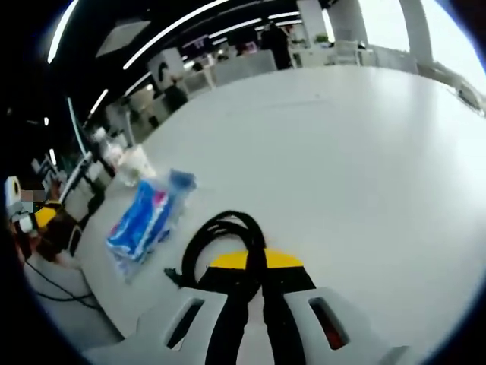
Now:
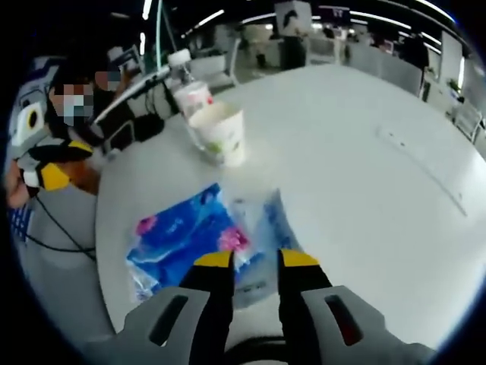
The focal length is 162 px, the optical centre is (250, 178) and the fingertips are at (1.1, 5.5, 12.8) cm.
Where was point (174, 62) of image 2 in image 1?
[98, 137]
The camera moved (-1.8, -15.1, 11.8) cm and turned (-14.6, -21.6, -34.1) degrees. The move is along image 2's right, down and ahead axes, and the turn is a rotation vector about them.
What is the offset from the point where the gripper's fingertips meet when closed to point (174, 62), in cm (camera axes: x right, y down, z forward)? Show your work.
In image 1: (98, 137)
Lens distortion: too large to triangulate
Depth by eye ≈ 16.0 cm
Right of the camera ≈ -10.3 cm
Down from the camera ≈ -15.8 cm
Offset = (right, down, depth) - fingertips = (-10.3, -15.8, 16.0) - (1.1, 5.5, 12.8) = (-11.4, -21.3, 3.2) cm
Between the fingers? no
